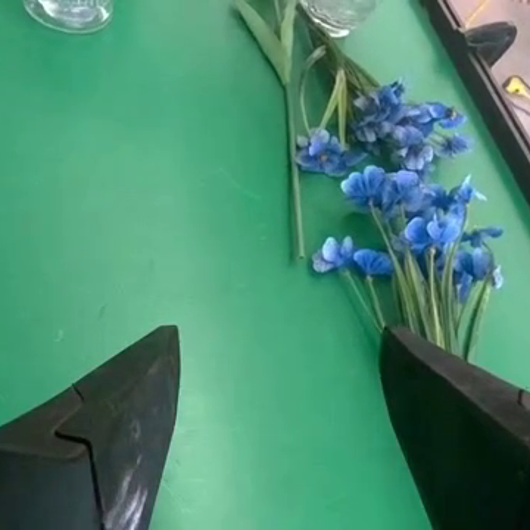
Which side would I find the blue blossom at <334, 255> on relative to my fingers, left or right?
right
In the approach direction, what's the distance between the fingertips and the blue blossom at <334, 255>?
roughly 7.9 inches
